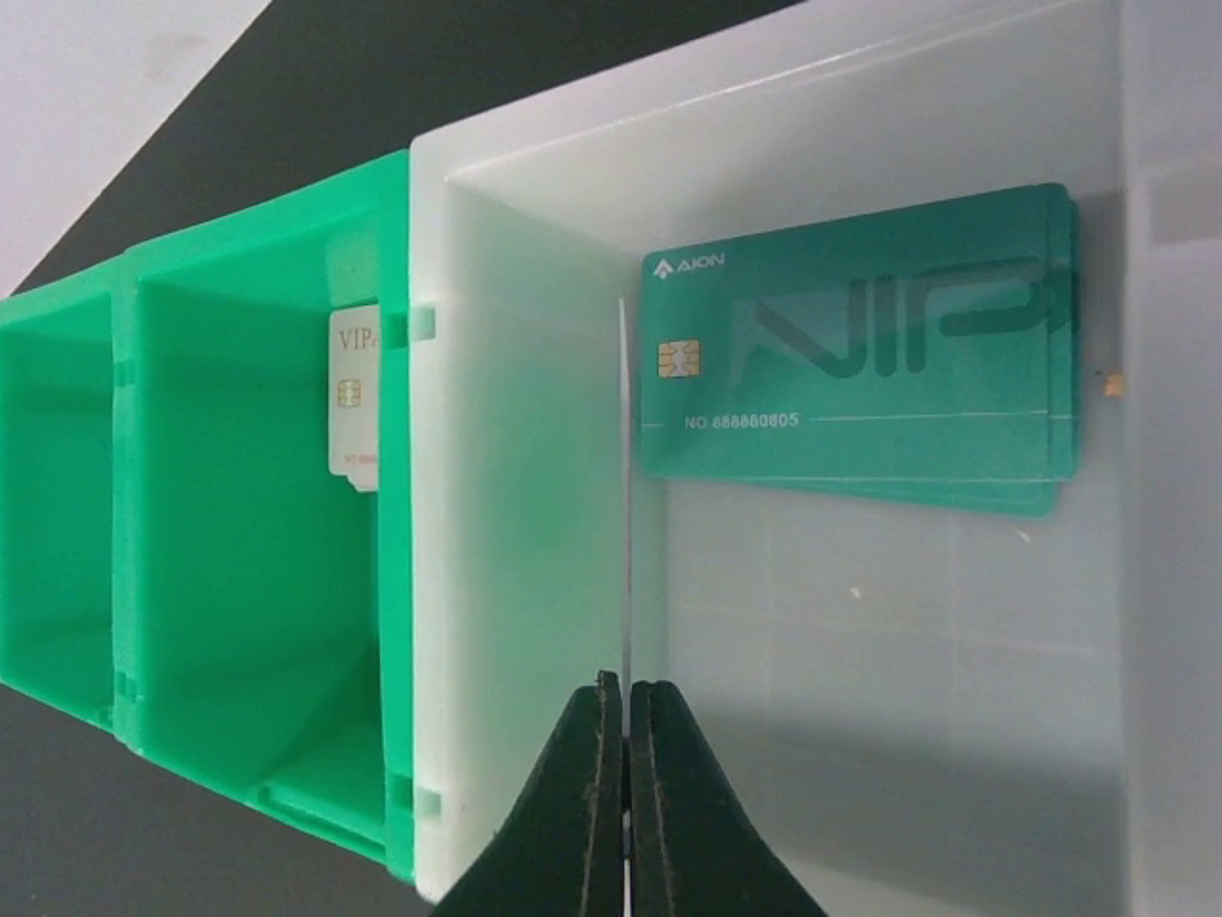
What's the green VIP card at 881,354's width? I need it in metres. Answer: 0.056
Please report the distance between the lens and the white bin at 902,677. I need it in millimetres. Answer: 163
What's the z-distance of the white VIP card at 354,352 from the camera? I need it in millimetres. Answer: 240
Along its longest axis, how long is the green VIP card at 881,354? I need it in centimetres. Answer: 8.8
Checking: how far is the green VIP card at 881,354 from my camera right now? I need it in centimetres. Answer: 15.0
